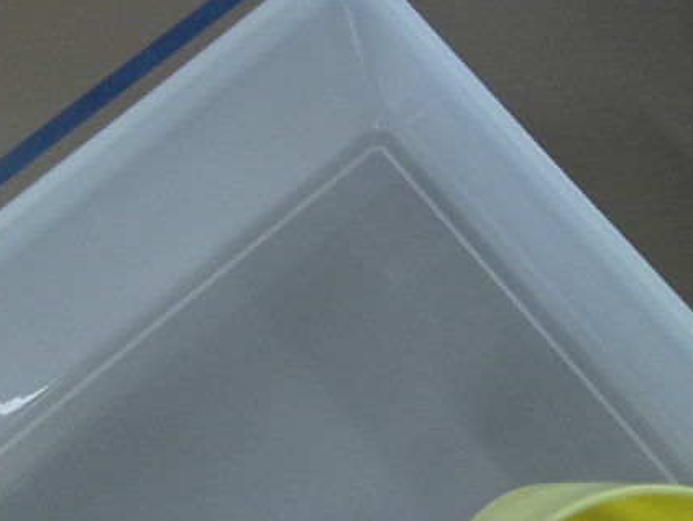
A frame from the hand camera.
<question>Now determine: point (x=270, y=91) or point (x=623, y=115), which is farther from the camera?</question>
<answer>point (x=623, y=115)</answer>
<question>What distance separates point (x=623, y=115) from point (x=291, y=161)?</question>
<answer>approx. 12.6 centimeters</answer>
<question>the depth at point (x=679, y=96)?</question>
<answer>approx. 28.1 centimeters</answer>
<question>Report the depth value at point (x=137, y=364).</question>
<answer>approx. 29.2 centimeters</answer>
